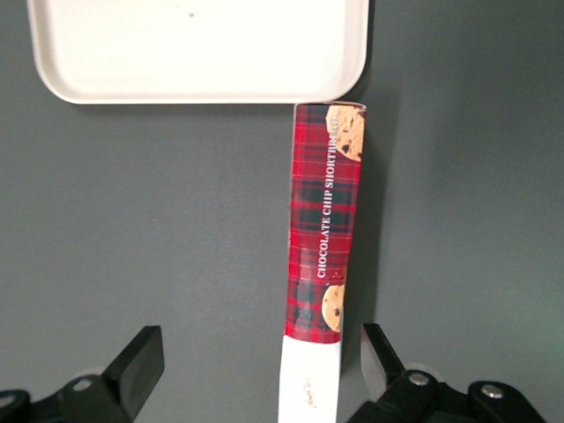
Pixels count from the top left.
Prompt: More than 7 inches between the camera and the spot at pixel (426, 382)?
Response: nope

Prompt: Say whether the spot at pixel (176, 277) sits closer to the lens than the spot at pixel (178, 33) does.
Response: nope

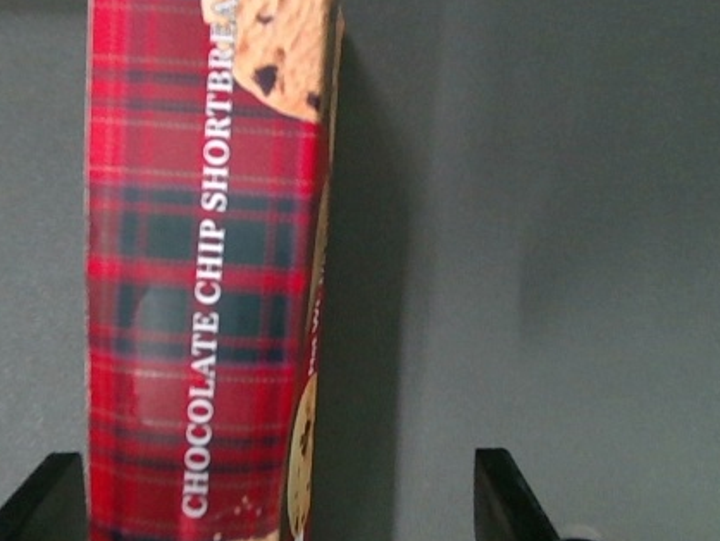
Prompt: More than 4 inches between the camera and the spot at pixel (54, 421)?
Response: yep

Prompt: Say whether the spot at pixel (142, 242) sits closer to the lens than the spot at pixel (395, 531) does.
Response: yep

